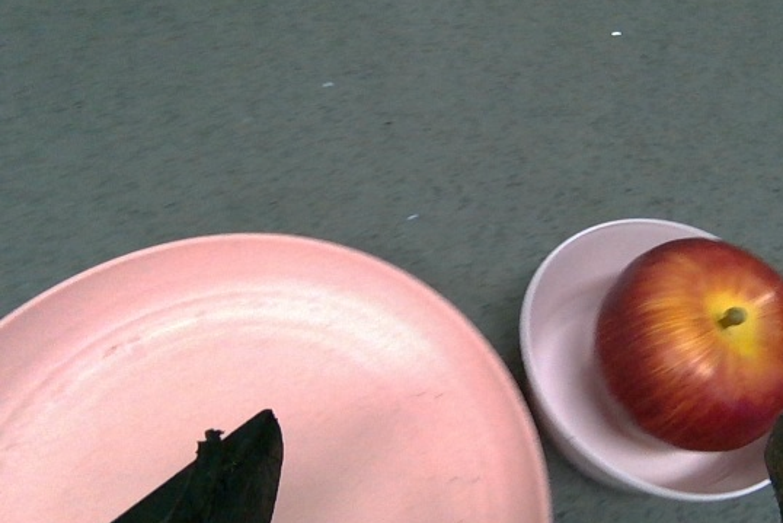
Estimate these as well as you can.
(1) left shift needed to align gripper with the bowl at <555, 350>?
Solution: No.
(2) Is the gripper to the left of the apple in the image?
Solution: Yes.
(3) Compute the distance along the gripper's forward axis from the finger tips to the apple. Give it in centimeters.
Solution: Approximately 8.7 centimetres.
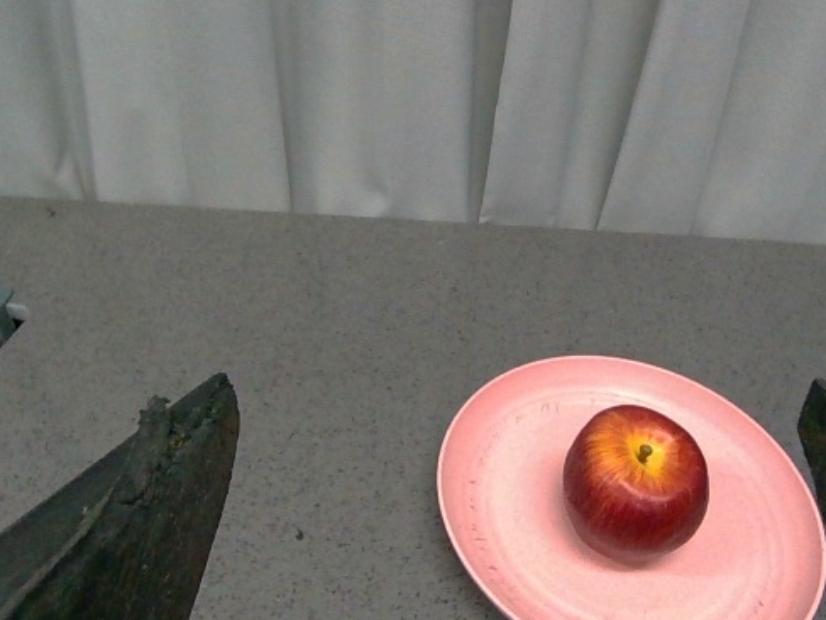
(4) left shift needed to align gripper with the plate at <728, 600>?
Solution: No.
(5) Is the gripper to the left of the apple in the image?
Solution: Yes.
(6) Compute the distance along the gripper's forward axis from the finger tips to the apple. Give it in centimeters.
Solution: Approximately 16.9 centimetres.
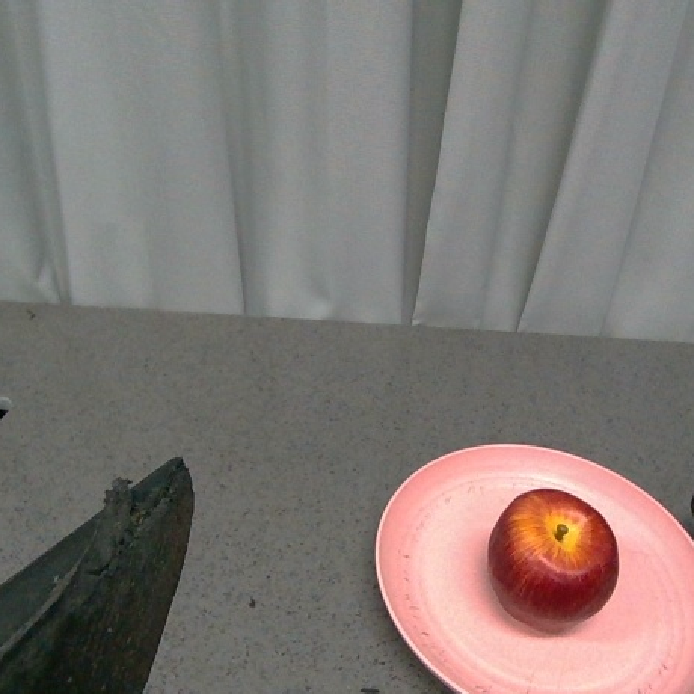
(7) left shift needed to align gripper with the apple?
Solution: No.
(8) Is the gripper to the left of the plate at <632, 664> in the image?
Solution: Yes.
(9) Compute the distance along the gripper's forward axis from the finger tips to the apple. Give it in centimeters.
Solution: Approximately 17.2 centimetres.
